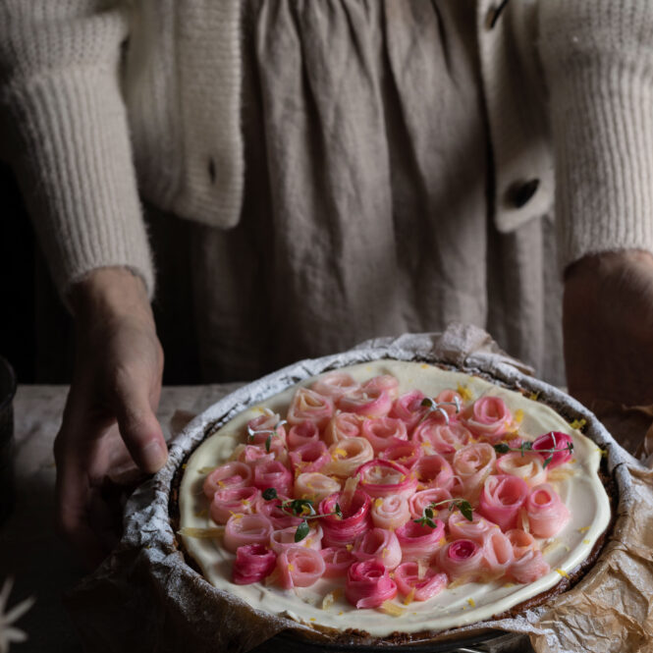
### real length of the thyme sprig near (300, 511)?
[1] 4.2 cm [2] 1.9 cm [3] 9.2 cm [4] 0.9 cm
1

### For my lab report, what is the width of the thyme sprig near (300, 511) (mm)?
22 mm

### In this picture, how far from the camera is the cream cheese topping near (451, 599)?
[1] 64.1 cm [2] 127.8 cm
1

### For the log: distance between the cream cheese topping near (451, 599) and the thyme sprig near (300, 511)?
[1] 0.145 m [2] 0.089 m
2

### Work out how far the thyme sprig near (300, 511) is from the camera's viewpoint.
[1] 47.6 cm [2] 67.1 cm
2

